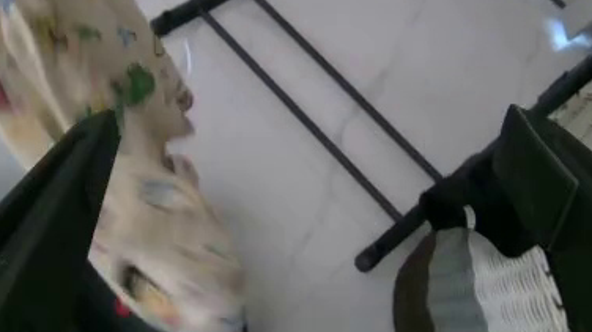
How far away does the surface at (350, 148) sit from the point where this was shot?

1.17 meters

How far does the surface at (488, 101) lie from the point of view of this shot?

1.29 meters

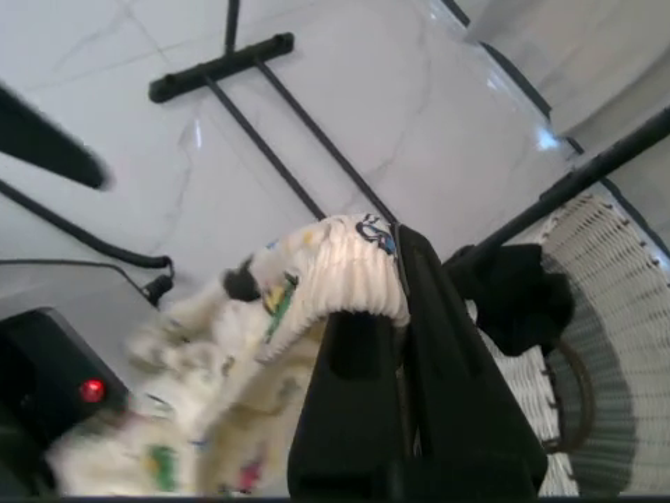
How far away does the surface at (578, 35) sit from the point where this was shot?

1.21 meters

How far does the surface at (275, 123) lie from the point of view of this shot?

1.10 meters

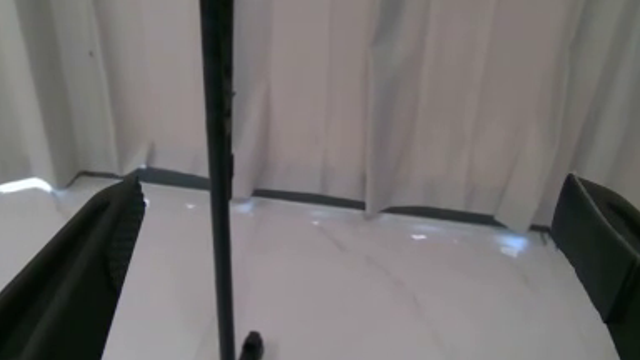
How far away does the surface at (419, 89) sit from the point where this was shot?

1.42 meters

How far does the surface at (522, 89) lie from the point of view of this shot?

1.38 meters

